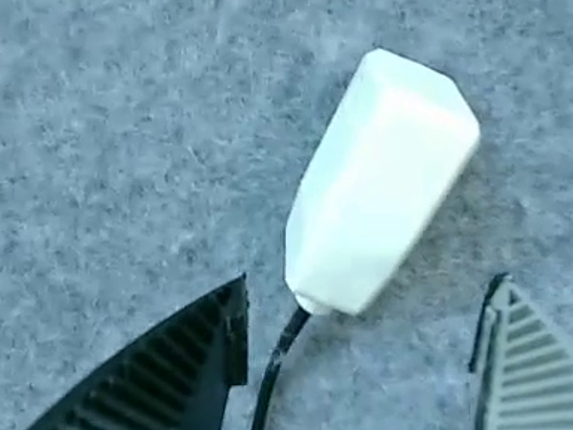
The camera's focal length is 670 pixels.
Operator: distance camera the white block @ (383, 179)
[1] 13 cm
[2] 23 cm
Robot: 1
Operator: distance camera point (277, 188)
[1] 27 cm
[2] 16 cm
Robot: 2
Operator: distance camera point (188, 183)
[1] 166 cm
[2] 17 cm
[3] 77 cm
[4] 36 cm
Robot: 2
Operator: distance camera point (335, 323)
[1] 26 cm
[2] 17 cm
[3] 39 cm
[4] 11 cm
Robot: 2
Operator: distance camera point (363, 113)
[1] 4 cm
[2] 13 cm
[3] 23 cm
[4] 7 cm
Robot: 2
